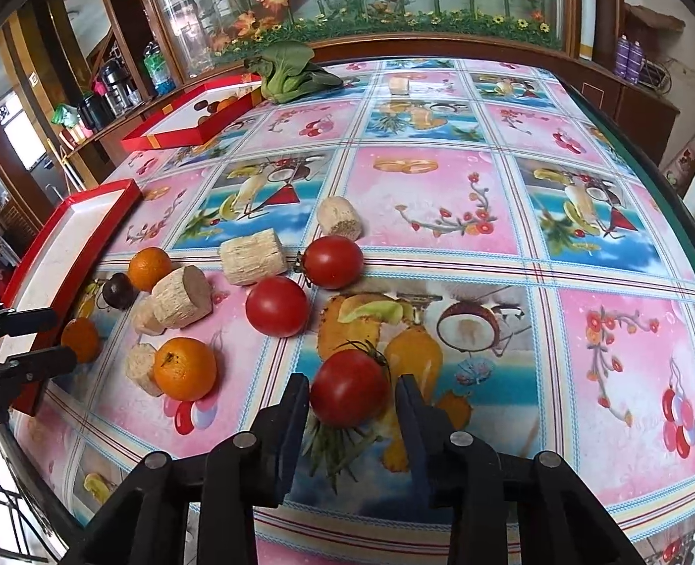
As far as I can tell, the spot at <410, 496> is 4.0 inches from the camera.
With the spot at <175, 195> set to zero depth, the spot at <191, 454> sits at -6.5 inches.
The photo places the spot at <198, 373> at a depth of 5.2 inches.
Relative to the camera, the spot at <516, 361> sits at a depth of 5.2 inches.
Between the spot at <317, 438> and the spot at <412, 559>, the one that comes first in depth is the spot at <412, 559>.
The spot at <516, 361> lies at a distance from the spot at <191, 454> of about 6.8 inches.
